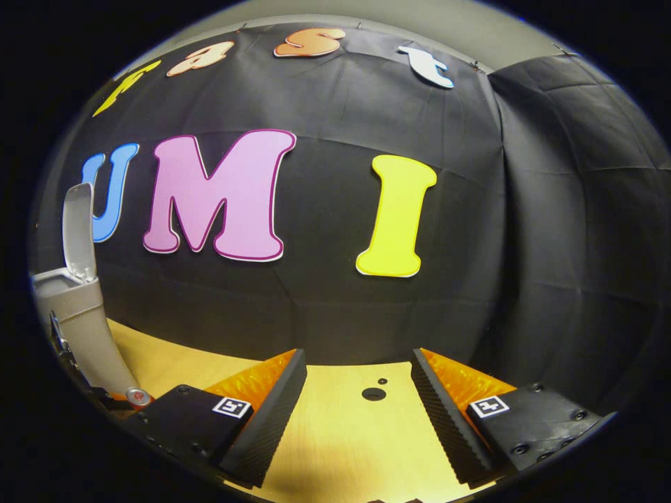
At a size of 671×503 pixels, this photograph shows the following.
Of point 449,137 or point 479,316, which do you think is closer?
point 449,137

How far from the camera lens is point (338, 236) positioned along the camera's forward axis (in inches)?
18.99

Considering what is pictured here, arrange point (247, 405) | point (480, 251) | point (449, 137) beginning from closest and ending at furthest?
1. point (247, 405)
2. point (449, 137)
3. point (480, 251)

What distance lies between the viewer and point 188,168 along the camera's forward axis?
1.278 feet

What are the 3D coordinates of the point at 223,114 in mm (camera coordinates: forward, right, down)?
(386, -273, -365)

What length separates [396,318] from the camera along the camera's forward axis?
1.804 feet

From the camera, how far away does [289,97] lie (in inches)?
16.19

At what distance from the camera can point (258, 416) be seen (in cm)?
6.2

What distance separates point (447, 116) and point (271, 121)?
0.50m

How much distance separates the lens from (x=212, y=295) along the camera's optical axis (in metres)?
0.46

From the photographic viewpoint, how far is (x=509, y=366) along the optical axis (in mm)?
470

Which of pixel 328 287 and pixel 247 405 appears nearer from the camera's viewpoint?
pixel 247 405

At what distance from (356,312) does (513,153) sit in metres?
0.80

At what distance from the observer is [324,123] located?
43.4 cm

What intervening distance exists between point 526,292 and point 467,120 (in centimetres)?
64.7

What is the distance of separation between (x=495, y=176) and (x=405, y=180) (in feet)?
1.19

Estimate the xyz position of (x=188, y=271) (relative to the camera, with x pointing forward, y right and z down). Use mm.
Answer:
(440, -344, 49)

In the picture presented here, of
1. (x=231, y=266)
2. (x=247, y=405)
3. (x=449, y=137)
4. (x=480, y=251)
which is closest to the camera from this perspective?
(x=247, y=405)

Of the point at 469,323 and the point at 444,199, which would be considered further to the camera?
the point at 469,323

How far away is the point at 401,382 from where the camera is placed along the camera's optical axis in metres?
0.48

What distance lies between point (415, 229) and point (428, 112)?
0.40m

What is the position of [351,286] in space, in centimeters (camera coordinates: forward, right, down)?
(51.0, 3.7, 9.2)

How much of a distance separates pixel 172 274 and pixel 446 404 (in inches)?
22.55
